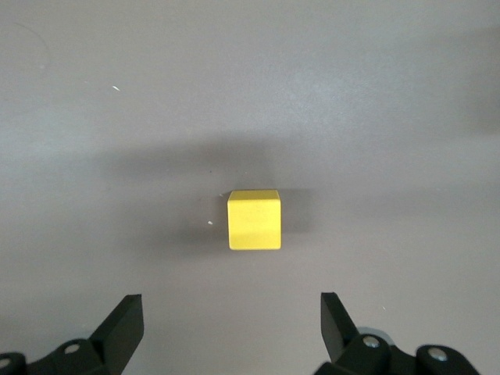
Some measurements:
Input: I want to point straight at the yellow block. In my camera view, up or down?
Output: Up.
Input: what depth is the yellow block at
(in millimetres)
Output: ~286 millimetres.
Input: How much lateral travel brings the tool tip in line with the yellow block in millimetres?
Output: Right: 15 millimetres.
